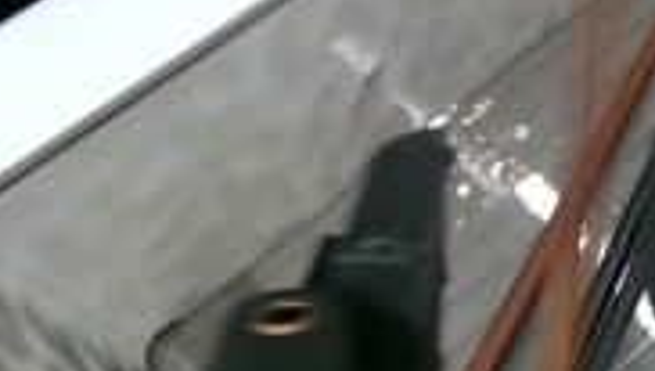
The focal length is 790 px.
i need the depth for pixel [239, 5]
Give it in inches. 11.2 inches
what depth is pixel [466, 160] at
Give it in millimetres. 223 millimetres
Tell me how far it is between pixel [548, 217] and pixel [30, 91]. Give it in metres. 0.187 metres
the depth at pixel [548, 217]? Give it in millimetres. 207 millimetres
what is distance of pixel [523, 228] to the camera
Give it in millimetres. 208 millimetres
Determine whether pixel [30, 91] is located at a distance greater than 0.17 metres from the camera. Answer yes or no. yes
